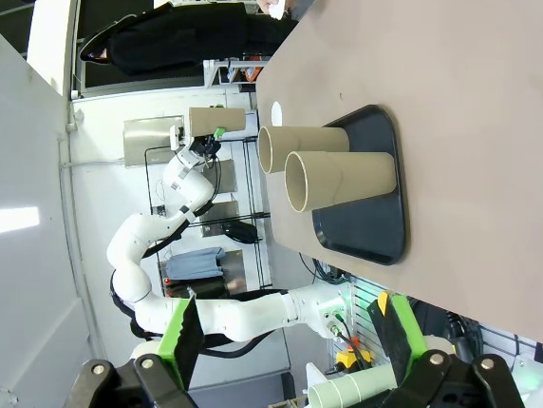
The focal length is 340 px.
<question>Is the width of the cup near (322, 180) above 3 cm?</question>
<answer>yes</answer>
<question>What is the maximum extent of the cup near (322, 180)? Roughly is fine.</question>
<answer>17 cm</answer>
